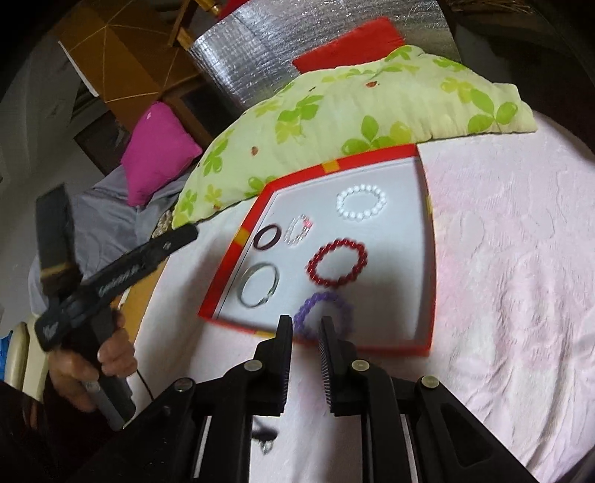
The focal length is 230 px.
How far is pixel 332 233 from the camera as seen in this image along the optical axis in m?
0.270

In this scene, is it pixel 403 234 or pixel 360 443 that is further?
pixel 403 234

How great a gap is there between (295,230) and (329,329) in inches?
8.72

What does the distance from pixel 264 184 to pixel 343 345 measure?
39.1 cm

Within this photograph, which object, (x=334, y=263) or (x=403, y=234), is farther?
(x=334, y=263)

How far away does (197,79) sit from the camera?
729mm

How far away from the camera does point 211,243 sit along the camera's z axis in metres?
0.442

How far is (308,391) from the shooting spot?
0.178 metres

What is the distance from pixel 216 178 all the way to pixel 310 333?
41.3 centimetres

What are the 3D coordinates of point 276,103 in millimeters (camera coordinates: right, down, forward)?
(-59, -370, 437)

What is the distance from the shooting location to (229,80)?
0.737 metres

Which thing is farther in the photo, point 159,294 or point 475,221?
point 159,294

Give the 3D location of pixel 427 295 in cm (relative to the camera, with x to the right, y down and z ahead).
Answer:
(10.7, 2.8, 17.2)

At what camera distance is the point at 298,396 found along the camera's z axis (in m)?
0.179

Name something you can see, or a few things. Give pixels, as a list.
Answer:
- purple bracelet (324, 310)
- red tray (430, 265)
- clear-pink bracelet (298, 231)

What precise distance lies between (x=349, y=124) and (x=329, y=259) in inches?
9.14

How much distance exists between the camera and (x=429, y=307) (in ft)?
0.541

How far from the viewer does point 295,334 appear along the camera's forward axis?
215 millimetres
